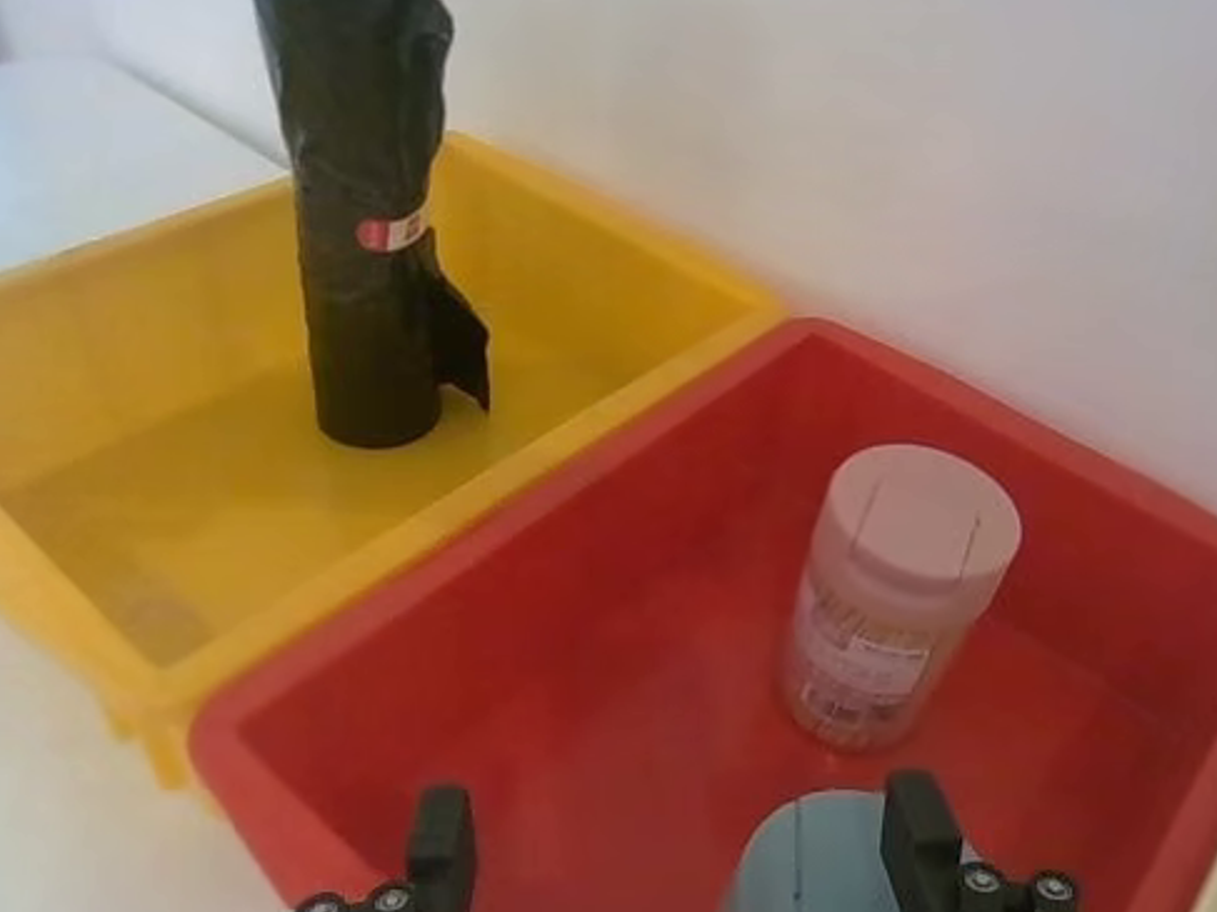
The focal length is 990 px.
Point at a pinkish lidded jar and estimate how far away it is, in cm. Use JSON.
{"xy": [898, 593], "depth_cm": 24.2}
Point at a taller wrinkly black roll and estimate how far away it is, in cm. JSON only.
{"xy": [366, 216], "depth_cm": 29.4}
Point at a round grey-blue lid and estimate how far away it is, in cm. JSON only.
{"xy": [835, 903], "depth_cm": 17.4}
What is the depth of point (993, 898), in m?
0.147
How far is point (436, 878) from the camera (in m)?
0.156
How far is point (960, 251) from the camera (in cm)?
31.4
